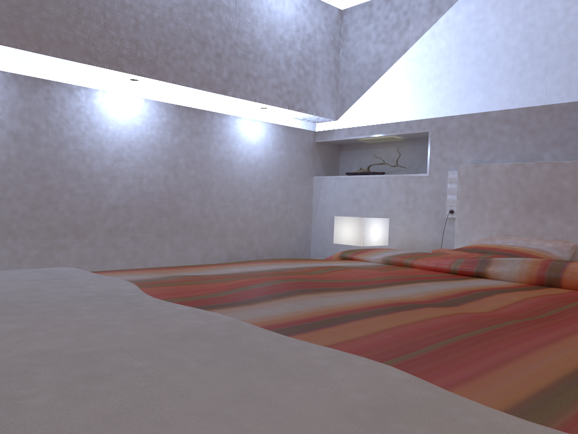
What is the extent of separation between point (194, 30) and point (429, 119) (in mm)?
1555

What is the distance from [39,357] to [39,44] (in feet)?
7.16

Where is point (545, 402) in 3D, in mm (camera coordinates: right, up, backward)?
(289, -208, -563)

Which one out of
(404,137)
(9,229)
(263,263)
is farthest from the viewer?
(404,137)

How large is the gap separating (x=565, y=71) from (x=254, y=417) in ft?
9.21

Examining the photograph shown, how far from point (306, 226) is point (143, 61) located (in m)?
1.79

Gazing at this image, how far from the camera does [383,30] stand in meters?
3.50

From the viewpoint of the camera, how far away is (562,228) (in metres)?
2.54

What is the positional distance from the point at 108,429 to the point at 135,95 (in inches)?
109

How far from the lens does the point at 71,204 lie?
2.70 m

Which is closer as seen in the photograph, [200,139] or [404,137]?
[200,139]

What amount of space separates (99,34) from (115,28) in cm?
10

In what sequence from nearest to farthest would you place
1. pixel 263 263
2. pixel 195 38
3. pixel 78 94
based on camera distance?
pixel 263 263 < pixel 78 94 < pixel 195 38

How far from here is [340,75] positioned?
3.78 m

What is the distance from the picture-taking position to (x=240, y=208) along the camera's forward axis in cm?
348

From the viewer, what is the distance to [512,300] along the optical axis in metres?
1.26

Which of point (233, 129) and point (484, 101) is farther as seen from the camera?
point (233, 129)

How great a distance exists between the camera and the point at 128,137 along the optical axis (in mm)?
2902

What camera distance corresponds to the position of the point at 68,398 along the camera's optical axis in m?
0.48

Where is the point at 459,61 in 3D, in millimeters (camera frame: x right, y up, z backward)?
(1049, 955, -3075)

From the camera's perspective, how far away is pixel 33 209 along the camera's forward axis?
2570 millimetres

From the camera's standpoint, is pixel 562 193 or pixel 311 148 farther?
pixel 311 148

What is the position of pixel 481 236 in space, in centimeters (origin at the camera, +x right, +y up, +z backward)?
(110, -11, -285)
